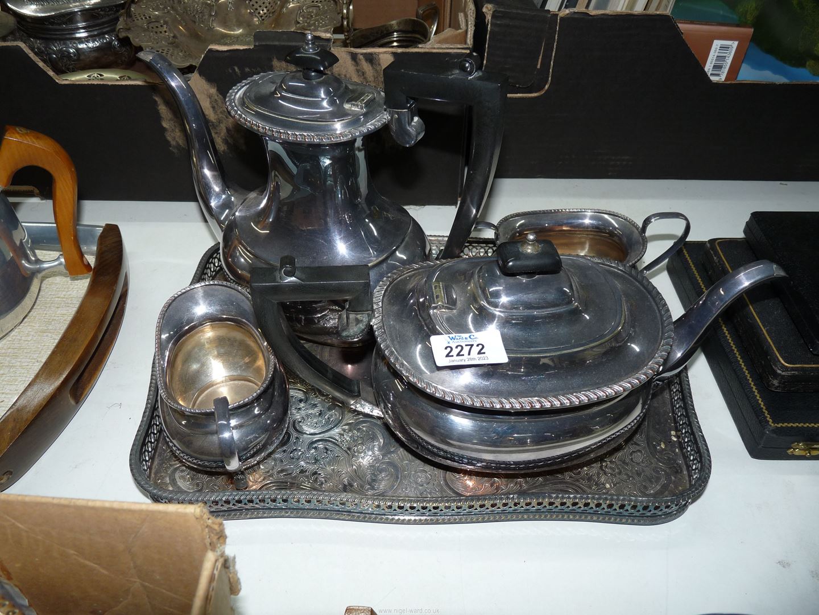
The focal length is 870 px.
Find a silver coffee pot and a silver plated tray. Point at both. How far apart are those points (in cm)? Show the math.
Silver coffee pot: at (329, 167), depth ≈ 59.6 cm
Silver plated tray: at (421, 488), depth ≈ 59.8 cm
Offset across the image ≈ 23.0 cm
Depth offset = 59.8 − 59.6 = 0.2 cm
Total distance = √(offset across the image² + depth offset²) = √(23.0² + 0.2²) = 23.0 cm
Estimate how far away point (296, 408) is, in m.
0.646
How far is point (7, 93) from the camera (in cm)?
76.8
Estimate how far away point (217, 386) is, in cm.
65.1
